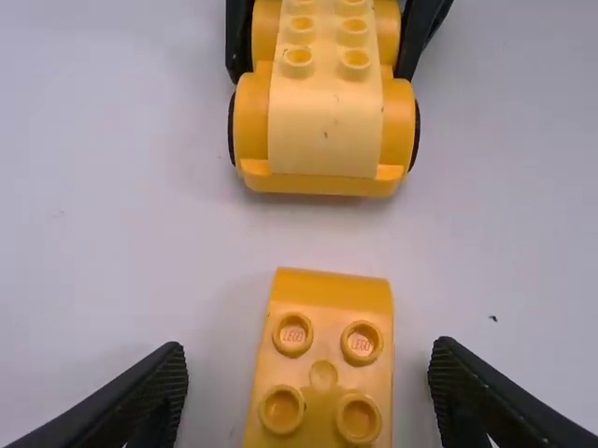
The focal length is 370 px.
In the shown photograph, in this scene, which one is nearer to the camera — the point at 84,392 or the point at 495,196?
the point at 84,392

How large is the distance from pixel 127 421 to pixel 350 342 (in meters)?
0.049

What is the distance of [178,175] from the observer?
0.136 metres

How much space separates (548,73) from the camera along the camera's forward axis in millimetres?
169

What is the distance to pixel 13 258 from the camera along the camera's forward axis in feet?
0.390

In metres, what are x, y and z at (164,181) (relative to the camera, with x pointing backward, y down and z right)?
(-0.135, -0.017, -0.053)

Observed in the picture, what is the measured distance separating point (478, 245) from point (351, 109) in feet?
0.211

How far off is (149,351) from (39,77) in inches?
5.47

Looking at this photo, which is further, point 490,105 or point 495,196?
point 490,105

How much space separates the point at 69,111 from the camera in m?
0.152

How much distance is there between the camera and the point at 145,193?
0.132 meters

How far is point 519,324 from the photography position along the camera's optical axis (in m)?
0.111

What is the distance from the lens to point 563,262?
12.2cm

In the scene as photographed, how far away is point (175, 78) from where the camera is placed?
163mm

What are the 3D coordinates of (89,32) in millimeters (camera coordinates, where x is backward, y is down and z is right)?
(-178, -96, -107)

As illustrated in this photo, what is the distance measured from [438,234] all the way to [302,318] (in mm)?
64

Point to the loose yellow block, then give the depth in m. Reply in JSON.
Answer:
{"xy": [322, 375], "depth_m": 0.082}

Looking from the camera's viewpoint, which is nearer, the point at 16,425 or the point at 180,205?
the point at 16,425
